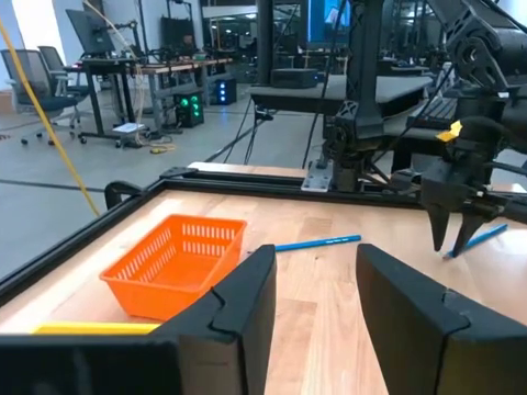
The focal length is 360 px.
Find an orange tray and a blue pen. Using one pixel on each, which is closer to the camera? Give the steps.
Orange tray: pixel (186, 256), depth ≈ 48.7 cm
Blue pen: pixel (500, 228), depth ≈ 56.1 cm
Depths: 48.7 < 56.1
Closer to the camera: orange tray
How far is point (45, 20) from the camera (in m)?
4.576
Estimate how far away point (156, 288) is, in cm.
34.6
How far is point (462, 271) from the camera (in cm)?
45.7
